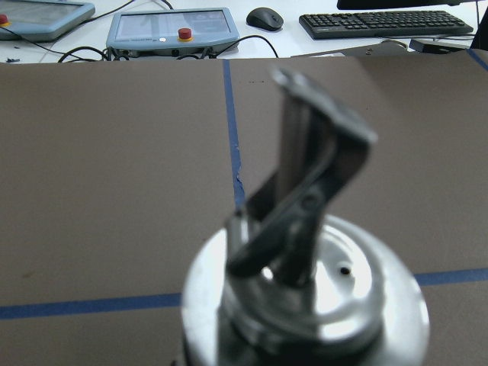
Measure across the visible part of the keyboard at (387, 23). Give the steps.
Actual size ~ 44.2 cm
Edge pixels: (304, 27), (464, 21)
Size in pixels = sqrt((464 - 304)**2 + (27 - 21)**2) = 160 px
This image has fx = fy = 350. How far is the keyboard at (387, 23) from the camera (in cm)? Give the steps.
Distance from the camera = focal length * actual size / size in pixels = 350 * 44.2 / 160 = 96.7 cm
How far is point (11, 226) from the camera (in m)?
0.298
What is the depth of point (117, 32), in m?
0.813
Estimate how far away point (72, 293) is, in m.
0.254
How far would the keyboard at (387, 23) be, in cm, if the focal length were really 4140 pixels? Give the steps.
Distance from the camera = focal length * actual size / size in pixels = 4140 * 44.2 / 160 = 1143.7 cm
